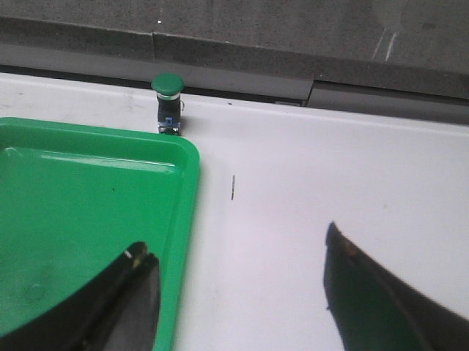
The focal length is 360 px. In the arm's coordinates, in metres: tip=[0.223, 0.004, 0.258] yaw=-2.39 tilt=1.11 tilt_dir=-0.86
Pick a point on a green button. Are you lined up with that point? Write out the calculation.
Green button: pixel (168, 84)
Spot straight below the gripper: below the picture
Error right in the picture ≈ -0.069 m
Error up in the picture ≈ 0.315 m
Picture right, in the arm's axes = (cos(yaw), sin(yaw)) = (cos(-2.39), sin(-2.39)) = (-0.731, -0.683)
Picture up, in the arm's axes = (-sin(yaw), cos(yaw)) = (0.683, -0.731)
Move = error right × picture right + error up × picture up = -0.069 × (-0.731, -0.683) + 0.315 × (0.683, -0.731) = (0.266, -0.183) m
New position = tip + move = (0.223, 0.004) + (0.266, -0.183) = (0.489, -0.179) m
Length of the move = √(0.266² + (-0.183)²) = 0.323 m
Lined up (within 0.02 m)? 0.323 ≥ 0.02, so no
